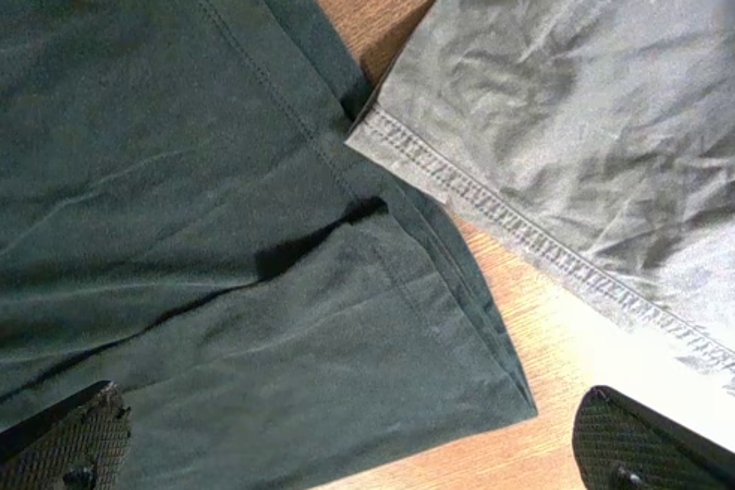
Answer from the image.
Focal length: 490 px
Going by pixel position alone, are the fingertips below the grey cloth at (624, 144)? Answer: yes
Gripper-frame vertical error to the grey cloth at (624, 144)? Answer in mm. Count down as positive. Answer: -18
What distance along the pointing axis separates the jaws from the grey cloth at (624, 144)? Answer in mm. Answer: 138
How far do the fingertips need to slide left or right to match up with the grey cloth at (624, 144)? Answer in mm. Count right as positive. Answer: 120
